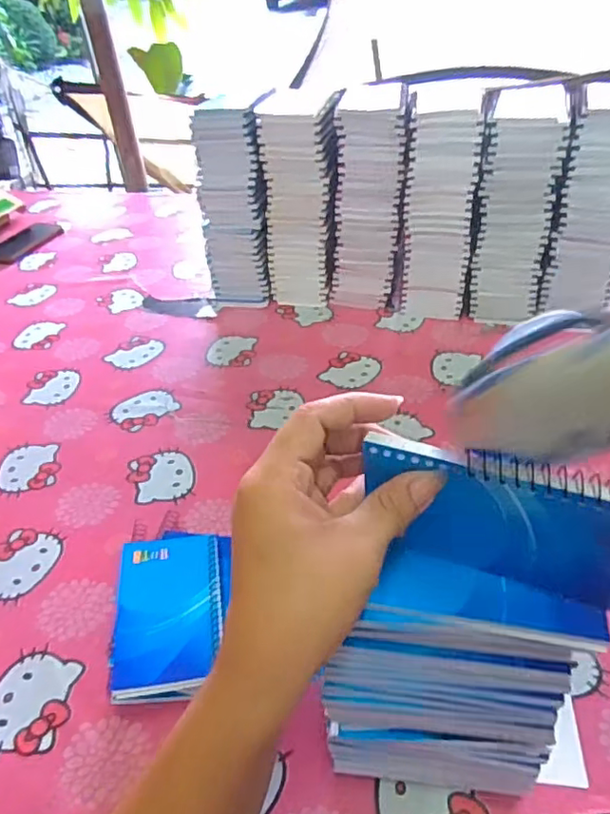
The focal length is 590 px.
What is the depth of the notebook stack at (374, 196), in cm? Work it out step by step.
Opposite edges: (372, 84), (362, 308)
Real size ≈ 33.1 cm
Apparent size = √((372 − 362)² + (308 − 84)²) = 224 px
Distance from the camera = focal length × real size / apparent size = 590 × 33.1 / 224 = 87.2 cm
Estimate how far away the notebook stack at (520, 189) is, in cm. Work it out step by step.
Opposite edges: (534, 87), (507, 323)
Real size ≈ 32.8 cm
Apparent size = √((534 − 507)² + (323 − 87)²) = 238 px
Distance from the camera = focal length × real size / apparent size = 590 × 32.8 / 238 = 81.3 cm
